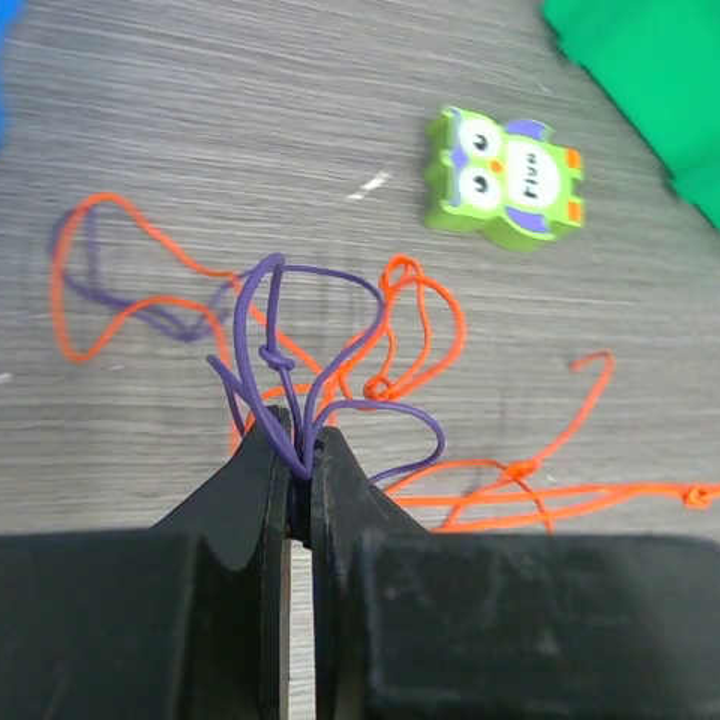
### Can I get the width of the green owl-shaped toy at (504,176) in cm? Return JSON.
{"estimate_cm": 6.7}

### Depth of the green owl-shaped toy at (504,176) from the viewer in cm? Return JSON.
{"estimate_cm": 27.3}

